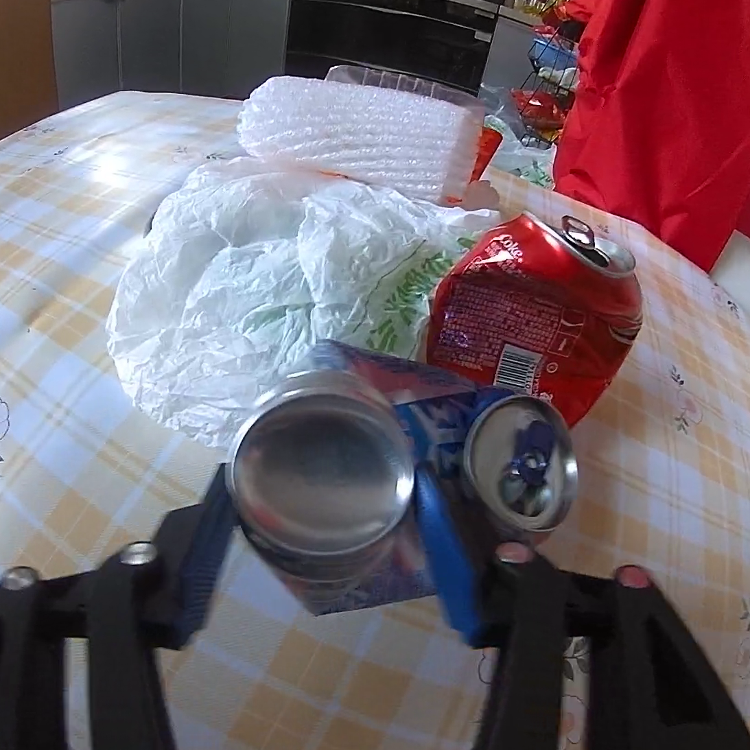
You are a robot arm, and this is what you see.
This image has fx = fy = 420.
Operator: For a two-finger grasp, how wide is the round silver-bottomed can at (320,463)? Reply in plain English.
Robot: 0.051 m, roughly.
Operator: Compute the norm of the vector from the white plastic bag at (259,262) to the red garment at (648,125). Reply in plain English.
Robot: Close to 0.459 m.
